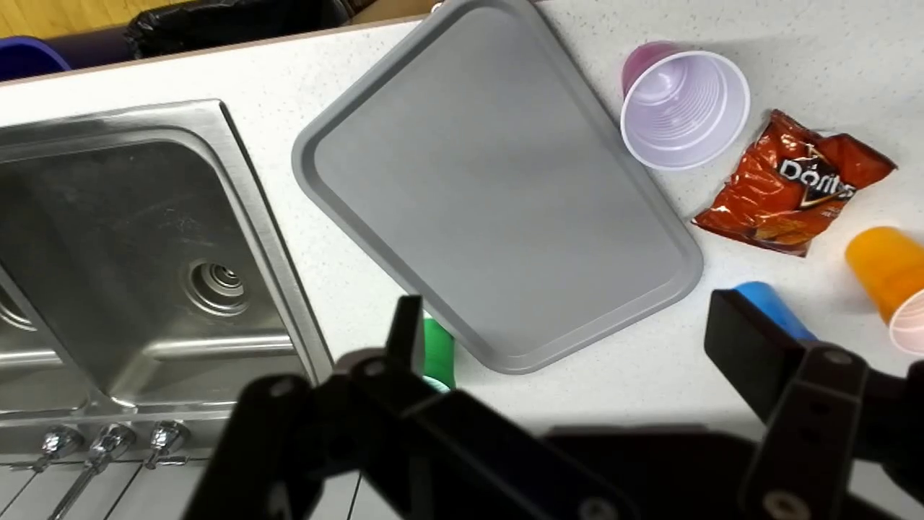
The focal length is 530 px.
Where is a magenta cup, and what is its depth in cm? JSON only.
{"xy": [684, 85], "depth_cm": 49.1}
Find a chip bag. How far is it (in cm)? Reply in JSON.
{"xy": [803, 170], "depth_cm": 48.4}
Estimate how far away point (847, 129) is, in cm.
50.8
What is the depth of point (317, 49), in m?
0.508
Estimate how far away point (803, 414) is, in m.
0.088
